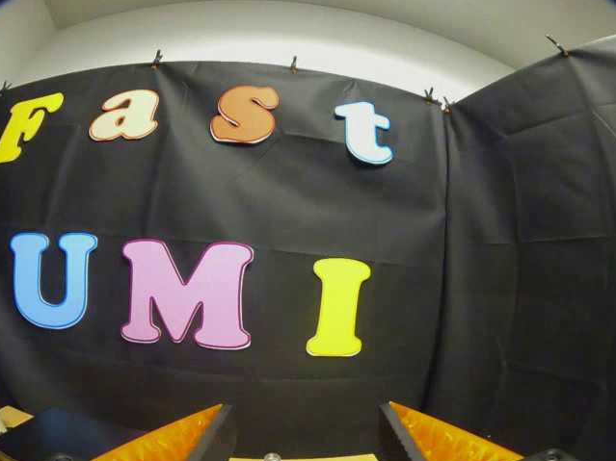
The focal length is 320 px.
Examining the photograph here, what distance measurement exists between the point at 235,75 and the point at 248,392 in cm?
111.1

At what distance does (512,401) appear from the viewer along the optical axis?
1.925 feet

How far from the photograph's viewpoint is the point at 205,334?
2.460 ft

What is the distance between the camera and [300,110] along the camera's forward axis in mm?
915

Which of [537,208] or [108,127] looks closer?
[537,208]

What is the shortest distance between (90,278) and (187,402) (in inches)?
18.98

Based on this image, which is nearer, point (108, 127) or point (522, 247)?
point (522, 247)

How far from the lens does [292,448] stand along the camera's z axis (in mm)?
702

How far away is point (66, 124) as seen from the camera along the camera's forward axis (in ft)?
2.652

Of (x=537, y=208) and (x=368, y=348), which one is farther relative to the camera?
(x=368, y=348)

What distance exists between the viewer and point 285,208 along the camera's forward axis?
856 millimetres

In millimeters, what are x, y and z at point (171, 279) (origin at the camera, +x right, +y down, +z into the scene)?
(-360, 138, 766)

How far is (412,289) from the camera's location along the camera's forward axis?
2.867 ft

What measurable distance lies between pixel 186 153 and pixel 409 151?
67.1 cm

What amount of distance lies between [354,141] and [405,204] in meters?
0.263

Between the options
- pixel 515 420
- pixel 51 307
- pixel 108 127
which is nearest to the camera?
pixel 515 420

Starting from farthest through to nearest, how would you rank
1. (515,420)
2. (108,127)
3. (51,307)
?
1. (108,127)
2. (51,307)
3. (515,420)

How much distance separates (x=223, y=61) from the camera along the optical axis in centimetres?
92.8

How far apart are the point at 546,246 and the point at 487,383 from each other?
1.518ft

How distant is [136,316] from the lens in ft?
2.383

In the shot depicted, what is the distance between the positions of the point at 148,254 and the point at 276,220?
1.180ft

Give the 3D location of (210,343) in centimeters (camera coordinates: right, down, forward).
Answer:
(-25.7, 33.0, 74.7)

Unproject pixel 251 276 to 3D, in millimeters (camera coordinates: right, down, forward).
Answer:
(-148, 135, 804)
